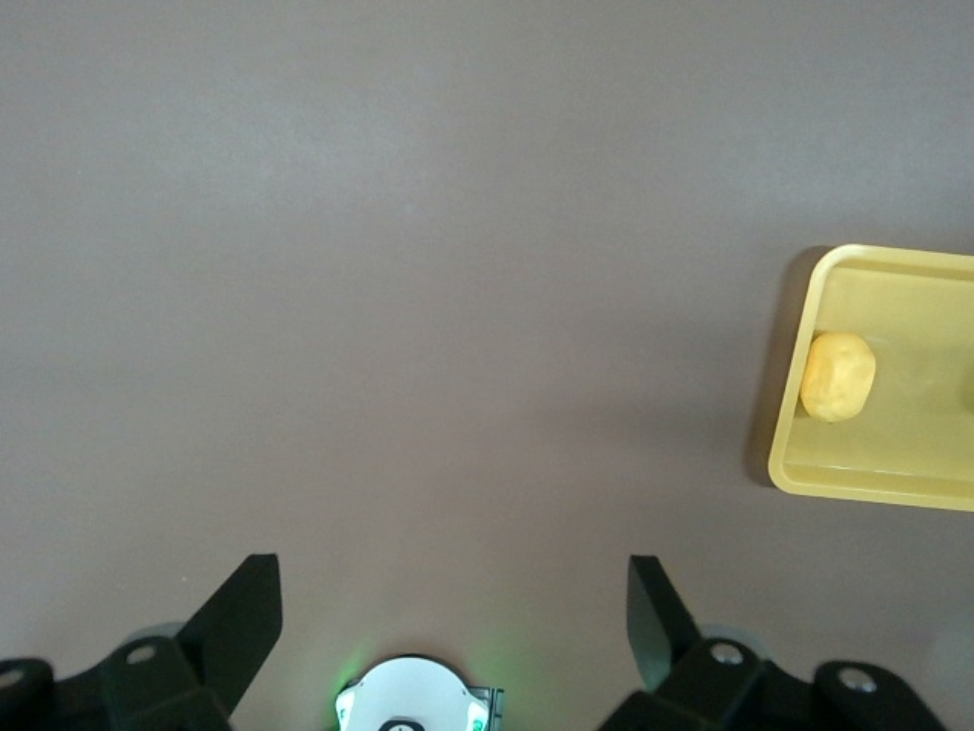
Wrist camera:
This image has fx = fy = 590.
**How far away does the potato @ (x=837, y=376) sit from the point where this was shot?
(1) 57 centimeters (2) 121 centimeters**
1

**how long is the potato @ (x=837, y=376) actually, not in the image
(1) 25 centimeters (2) 12 centimeters (3) 17 centimeters (4) 9 centimeters**
4

**For the log: distance between the potato @ (x=837, y=376) and the tray @ (x=898, y=459)?
(1) 15 centimeters (2) 30 centimeters**
1

